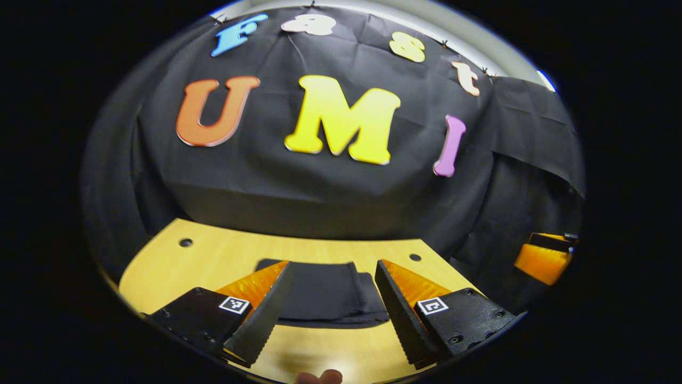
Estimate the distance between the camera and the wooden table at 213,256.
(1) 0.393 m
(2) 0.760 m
1
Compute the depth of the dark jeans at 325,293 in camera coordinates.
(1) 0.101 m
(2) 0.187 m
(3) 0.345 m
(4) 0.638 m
3
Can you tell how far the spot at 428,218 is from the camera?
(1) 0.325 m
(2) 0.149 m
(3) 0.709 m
3
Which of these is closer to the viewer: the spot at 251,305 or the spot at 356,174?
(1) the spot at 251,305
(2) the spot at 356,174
1
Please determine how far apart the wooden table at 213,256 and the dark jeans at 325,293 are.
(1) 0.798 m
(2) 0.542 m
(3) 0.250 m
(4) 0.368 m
4
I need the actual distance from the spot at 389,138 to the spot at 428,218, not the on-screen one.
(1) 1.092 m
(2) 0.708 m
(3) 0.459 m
3
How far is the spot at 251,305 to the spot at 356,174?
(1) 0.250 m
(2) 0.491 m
2
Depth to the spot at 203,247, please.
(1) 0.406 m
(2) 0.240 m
1
